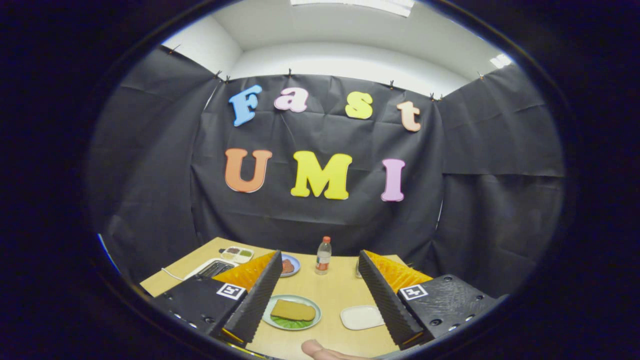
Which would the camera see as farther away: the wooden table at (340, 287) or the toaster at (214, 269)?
the wooden table
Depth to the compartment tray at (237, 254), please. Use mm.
663 millimetres
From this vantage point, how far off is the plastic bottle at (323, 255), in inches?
24.7 inches
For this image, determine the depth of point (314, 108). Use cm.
95.6 centimetres
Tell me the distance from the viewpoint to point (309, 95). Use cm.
95.0 centimetres
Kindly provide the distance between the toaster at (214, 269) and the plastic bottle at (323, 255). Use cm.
45.1 centimetres
